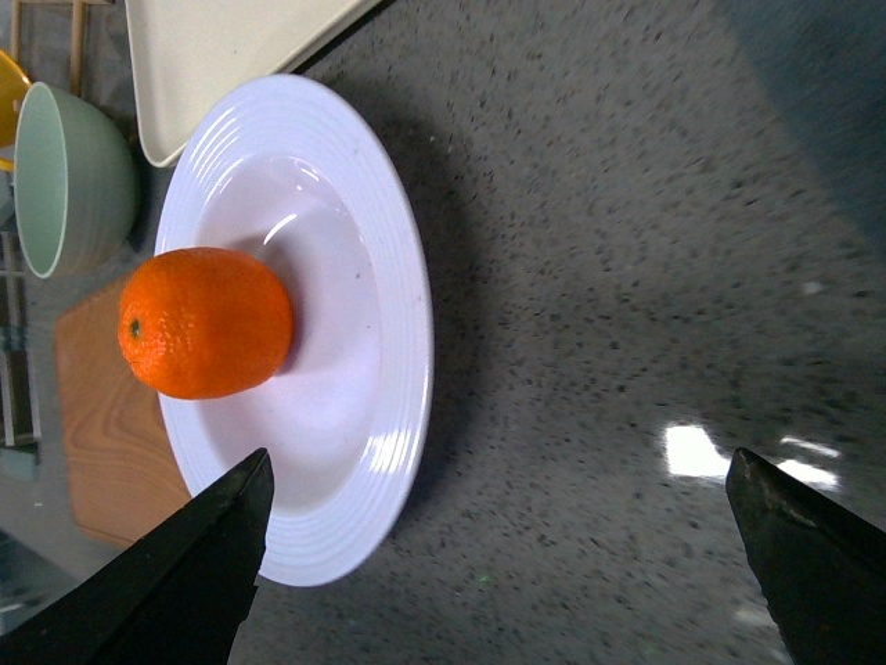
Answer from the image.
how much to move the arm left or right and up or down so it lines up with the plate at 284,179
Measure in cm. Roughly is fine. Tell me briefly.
8 cm left and 1 cm up, roughly.
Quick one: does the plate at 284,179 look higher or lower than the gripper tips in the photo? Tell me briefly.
In the photo, the plate at 284,179 appears higher than the gripper tips.
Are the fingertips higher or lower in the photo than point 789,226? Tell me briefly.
In the photo, the fingertips appear lower than point 789,226.
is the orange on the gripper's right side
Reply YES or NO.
NO.
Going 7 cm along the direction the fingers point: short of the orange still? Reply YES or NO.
YES.
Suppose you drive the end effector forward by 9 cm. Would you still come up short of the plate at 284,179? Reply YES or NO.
YES.
